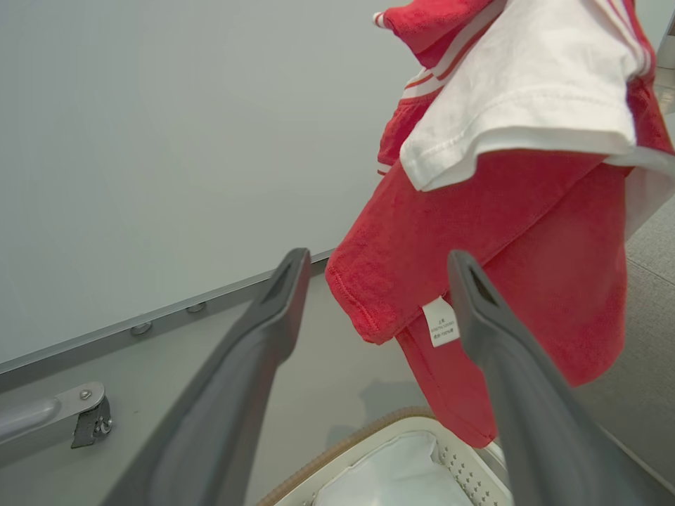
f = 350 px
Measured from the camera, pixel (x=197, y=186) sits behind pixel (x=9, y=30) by 201mm.
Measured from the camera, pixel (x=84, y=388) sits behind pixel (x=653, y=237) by 165mm.
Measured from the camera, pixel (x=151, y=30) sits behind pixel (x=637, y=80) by 302mm.
